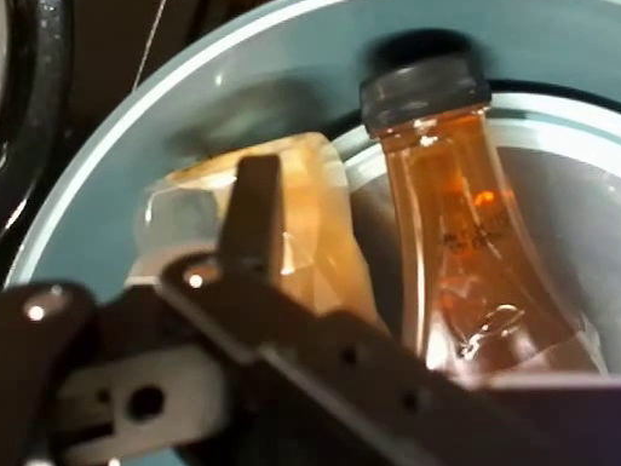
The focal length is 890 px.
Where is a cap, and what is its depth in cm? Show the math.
Pixel: (424, 95)
Edge pixels: (361, 109), (482, 74)
Span in the image = √((482 − 361)² + (109 − 74)²) = 126 px
Actual span ≈ 3.9 cm
Distance from the camera = focal length × actual span / span in the image = 890 × 3.9 / 126 = 27.5 cm
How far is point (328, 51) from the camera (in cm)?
27.5
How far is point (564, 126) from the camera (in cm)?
29.7
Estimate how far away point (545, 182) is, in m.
0.303
